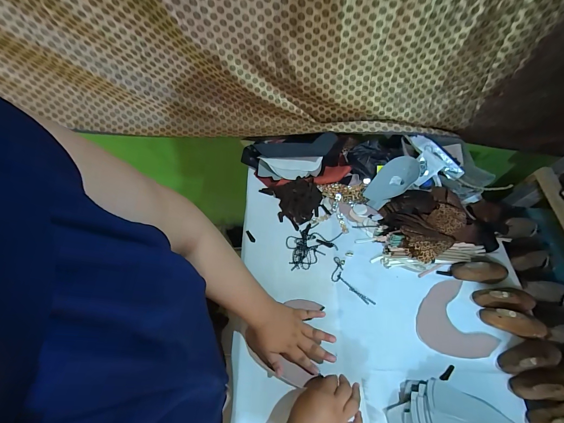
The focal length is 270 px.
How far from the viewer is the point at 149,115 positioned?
0.854 m

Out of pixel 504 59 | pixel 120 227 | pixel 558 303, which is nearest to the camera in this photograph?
pixel 120 227

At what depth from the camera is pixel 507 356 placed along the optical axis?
55.9 cm

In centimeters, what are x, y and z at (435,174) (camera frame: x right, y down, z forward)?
(43.0, -10.4, 74.7)

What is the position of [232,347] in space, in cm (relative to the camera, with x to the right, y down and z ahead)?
(-10.2, 27.8, 54.4)

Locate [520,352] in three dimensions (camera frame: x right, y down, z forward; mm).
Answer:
(500, 296, 558)

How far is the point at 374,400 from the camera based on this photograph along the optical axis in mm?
522

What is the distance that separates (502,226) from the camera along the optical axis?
0.726 meters

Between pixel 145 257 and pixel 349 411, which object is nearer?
pixel 145 257

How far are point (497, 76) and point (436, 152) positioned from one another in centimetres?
22.1

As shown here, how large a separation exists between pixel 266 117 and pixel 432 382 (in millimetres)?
812

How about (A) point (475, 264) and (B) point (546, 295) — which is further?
(B) point (546, 295)

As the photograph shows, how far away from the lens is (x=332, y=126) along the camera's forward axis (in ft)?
2.655

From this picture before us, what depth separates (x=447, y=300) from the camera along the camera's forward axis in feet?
2.093

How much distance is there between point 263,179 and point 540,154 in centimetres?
96.6

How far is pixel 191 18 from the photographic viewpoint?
0.593 meters

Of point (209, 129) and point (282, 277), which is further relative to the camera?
point (209, 129)

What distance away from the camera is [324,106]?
2.707 ft

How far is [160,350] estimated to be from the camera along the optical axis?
0.228 metres

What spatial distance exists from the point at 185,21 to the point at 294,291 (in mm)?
657

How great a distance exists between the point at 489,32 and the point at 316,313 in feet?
2.372

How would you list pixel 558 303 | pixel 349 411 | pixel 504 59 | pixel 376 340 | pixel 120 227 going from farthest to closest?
pixel 558 303 > pixel 504 59 > pixel 376 340 > pixel 349 411 > pixel 120 227

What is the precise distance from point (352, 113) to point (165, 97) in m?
0.572
